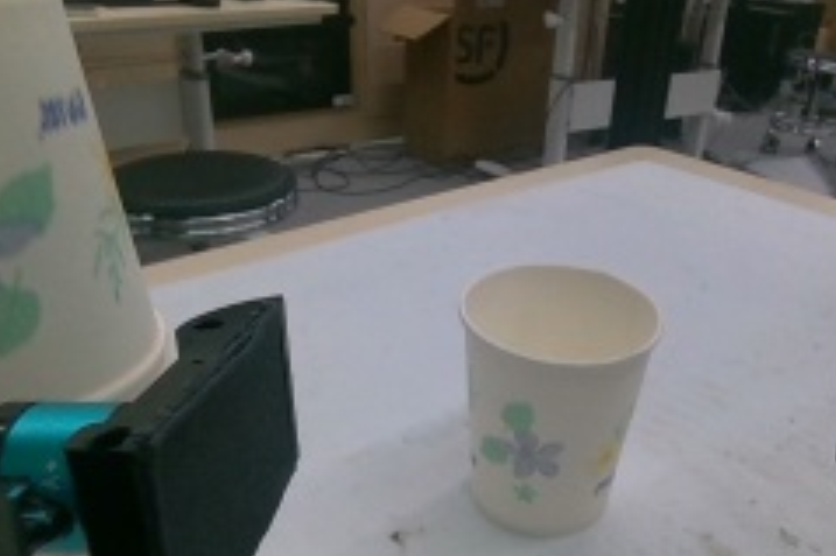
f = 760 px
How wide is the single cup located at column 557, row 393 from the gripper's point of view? That'd be about 5.5 cm.
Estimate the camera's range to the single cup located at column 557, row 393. Close to 23.8 cm.
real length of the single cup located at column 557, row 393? It comes to about 9.8 cm.
